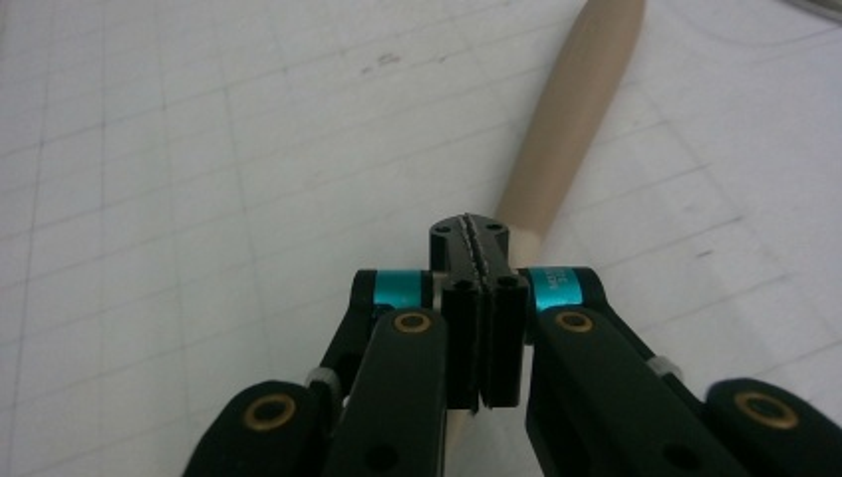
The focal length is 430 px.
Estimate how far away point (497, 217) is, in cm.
11.7
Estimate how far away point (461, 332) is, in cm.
7.5
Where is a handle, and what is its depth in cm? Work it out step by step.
Location: (576, 110)
Endpoints: (534, 113), (592, 139)
Size in pixels = √((592 − 534)² + (139 − 113)²) = 64 px
Real size ≈ 2.1 cm
Depth = focal length × real size ÷ size in pixels = 430 × 2.1 ÷ 64 = 14.1 cm
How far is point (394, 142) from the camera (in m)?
0.150
